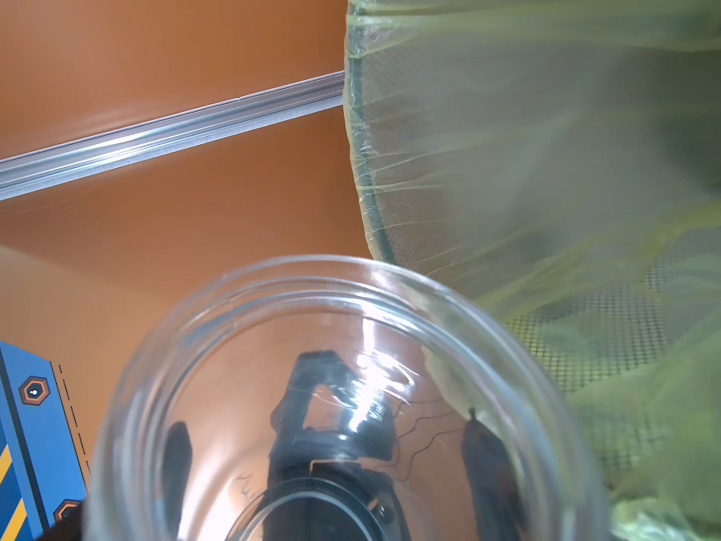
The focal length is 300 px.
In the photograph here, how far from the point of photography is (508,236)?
22.5 cm

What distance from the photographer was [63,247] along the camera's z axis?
1.571 feet

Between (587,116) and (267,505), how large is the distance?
27.2cm

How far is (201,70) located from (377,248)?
18.09 inches

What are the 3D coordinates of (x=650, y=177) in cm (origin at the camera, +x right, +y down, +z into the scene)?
(19.5, -5.9, 23.1)

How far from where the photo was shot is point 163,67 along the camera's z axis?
435mm

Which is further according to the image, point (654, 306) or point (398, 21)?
point (654, 306)

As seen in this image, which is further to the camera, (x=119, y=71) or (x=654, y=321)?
(x=119, y=71)

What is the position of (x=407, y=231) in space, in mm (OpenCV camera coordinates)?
(33, -27, 231)

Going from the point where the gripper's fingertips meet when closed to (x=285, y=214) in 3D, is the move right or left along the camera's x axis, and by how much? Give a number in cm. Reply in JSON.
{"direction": "left", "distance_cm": 14.0}

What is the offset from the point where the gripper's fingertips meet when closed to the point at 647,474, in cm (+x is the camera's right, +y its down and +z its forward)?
(9.8, 0.9, 1.0)

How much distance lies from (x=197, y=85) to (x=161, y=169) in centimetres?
16.0

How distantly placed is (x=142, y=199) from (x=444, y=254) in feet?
1.844

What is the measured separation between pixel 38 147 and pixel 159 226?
220mm

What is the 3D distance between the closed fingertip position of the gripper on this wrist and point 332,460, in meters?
0.016

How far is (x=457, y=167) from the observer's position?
0.726 feet

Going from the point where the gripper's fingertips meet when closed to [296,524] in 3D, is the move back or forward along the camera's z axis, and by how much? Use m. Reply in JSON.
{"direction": "back", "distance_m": 0.036}

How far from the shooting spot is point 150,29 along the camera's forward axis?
0.396 metres

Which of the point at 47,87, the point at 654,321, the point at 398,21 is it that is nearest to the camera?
the point at 398,21

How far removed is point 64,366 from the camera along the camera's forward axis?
18.34 inches

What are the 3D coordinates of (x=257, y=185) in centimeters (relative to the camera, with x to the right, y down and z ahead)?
(-20.5, -15.8, 57.6)

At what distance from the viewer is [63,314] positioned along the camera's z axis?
0.471 meters

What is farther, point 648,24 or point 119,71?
point 119,71

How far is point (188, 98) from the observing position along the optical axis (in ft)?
1.628

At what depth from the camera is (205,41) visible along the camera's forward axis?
430mm

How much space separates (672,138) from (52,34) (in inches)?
26.82

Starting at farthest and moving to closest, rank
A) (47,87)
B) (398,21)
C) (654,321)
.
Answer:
(47,87)
(654,321)
(398,21)
